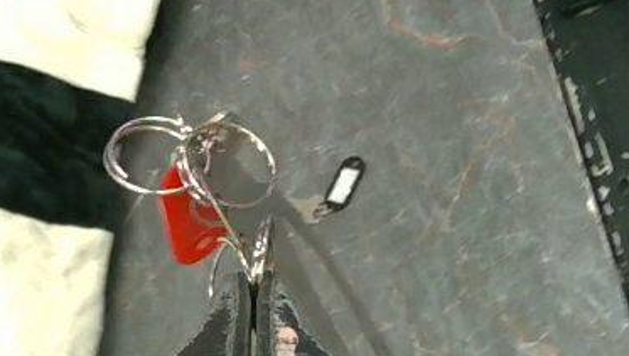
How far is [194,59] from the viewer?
754 mm

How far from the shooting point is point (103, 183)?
25.70 inches

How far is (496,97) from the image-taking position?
1.806ft

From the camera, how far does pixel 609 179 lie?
477mm

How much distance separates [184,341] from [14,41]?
1.031ft

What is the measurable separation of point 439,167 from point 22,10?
0.413 meters

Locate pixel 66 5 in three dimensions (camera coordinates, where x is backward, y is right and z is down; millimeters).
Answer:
(-691, -240, -165)

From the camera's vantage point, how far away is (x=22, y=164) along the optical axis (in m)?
0.612

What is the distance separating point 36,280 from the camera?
57.5cm

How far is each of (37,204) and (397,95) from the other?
315 mm

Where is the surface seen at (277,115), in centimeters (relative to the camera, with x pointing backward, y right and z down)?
(-65.7, -3.5, -5.6)

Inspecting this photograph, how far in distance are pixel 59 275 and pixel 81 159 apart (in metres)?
0.113

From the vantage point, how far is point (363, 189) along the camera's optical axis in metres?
0.570

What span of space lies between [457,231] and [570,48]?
15.7 centimetres

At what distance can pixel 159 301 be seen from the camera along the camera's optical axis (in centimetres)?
62.2

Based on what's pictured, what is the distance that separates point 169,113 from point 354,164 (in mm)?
240

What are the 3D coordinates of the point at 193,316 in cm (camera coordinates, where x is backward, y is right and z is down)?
(-59.6, -10.2, 11.5)

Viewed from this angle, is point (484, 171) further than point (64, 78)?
No

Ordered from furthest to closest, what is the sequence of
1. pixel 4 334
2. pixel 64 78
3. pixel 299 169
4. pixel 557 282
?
pixel 64 78 → pixel 299 169 → pixel 4 334 → pixel 557 282

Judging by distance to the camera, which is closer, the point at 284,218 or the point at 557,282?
the point at 557,282

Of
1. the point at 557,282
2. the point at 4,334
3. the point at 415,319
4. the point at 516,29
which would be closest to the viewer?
the point at 557,282

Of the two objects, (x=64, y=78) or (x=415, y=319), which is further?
(x=64, y=78)

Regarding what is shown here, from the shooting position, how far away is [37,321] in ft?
1.828
